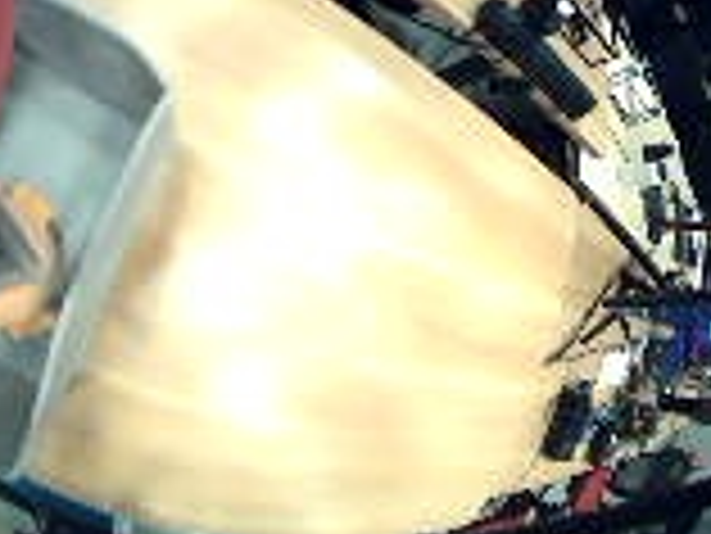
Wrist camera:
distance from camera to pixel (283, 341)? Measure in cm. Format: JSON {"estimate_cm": 41.9}
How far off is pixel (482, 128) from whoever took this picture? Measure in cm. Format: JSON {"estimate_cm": 53.0}
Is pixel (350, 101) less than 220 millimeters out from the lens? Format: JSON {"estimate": false}
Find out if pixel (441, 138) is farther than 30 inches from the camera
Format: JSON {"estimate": false}
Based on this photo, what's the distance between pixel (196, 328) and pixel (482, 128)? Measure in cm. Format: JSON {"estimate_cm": 51.6}
